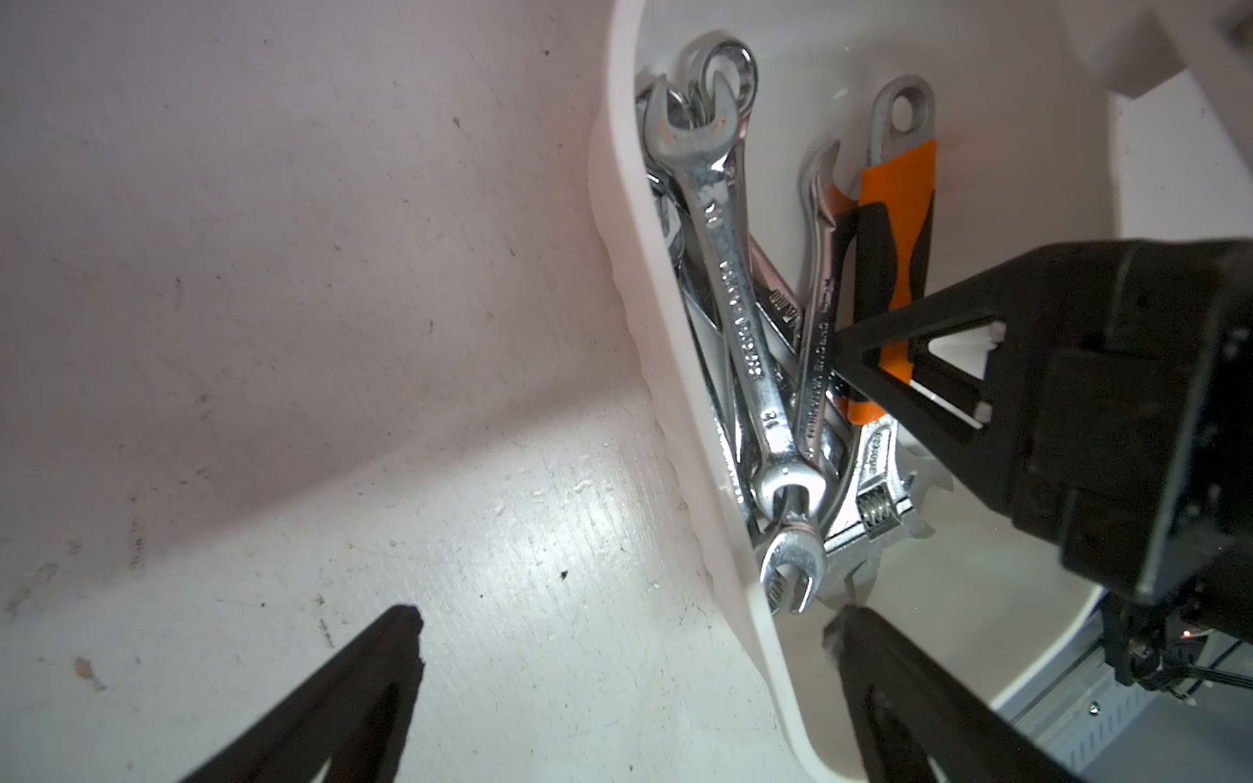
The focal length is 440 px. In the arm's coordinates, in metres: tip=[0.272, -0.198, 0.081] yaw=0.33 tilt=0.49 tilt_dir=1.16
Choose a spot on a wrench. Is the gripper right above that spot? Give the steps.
Wrench: pixel (694, 153)
Where the gripper would land: (562, 511)
Gap right in the picture ~ 0.042 m
Gap up in the picture ~ 0.116 m
Picture right, in the arm's axes = (cos(yaw), sin(yaw)) = (cos(0.33), sin(0.33)) = (0.946, 0.324)
Picture up, in the arm's axes = (-sin(yaw), cos(yaw)) = (-0.324, 0.946)
Move = gap right * picture right + gap up * picture up = 0.042 * (0.946, 0.324) + 0.116 * (-0.324, 0.946) = (0.002, 0.123) m
New position = tip + move = (0.272, -0.198) + (0.002, 0.123) = (0.274, -0.075) m
Length of the move = sqrt(0.002**2 + 0.123**2) = 0.123 m
Lined up (within 0.02 m)? 0.123 >= 0.02, so no
